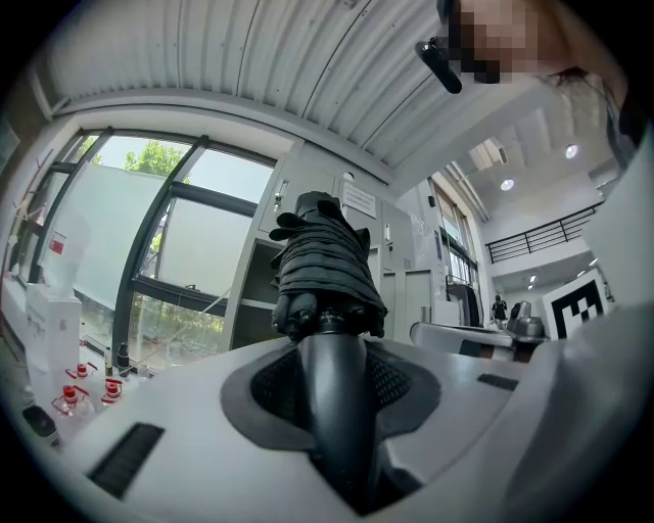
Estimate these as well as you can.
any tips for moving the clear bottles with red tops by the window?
Keep them upright and grip them by the body rather than the red tops, in case there's liquid inside.
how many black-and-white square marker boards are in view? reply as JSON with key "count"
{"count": 1}
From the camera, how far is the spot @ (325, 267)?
The camera is 0.10m from the spot @ (325, 267).
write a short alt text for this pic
Fisheye view of a bright room with a dark, strap-like wrapped object standing upright in front of cabinets and large windows.
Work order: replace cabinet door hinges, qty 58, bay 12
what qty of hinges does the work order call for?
The work order calls for 58 hinges.
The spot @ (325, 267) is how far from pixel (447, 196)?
My estimate is 5.86m.
